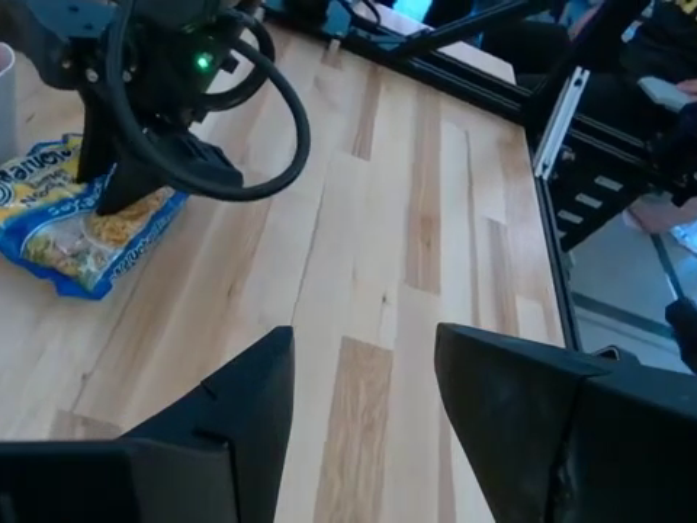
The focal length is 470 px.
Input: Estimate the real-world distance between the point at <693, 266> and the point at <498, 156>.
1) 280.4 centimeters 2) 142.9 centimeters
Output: 1
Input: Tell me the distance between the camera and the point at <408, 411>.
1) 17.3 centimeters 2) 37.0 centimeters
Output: 2
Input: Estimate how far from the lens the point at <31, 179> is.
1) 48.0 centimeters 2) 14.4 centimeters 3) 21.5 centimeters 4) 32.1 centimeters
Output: 4
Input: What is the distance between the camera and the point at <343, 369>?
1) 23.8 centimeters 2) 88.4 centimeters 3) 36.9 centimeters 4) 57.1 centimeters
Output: 3
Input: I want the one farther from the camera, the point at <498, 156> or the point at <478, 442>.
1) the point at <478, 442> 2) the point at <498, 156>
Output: 2
